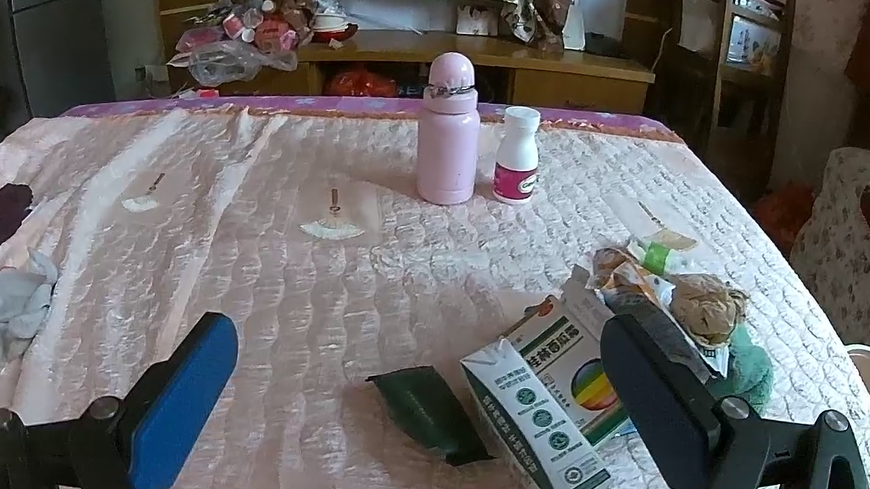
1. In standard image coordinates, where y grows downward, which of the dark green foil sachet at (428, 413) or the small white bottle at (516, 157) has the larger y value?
the dark green foil sachet
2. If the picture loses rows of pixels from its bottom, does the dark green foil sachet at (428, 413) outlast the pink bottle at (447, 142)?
no
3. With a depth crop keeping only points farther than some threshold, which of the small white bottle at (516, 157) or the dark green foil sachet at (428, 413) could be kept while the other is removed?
the small white bottle
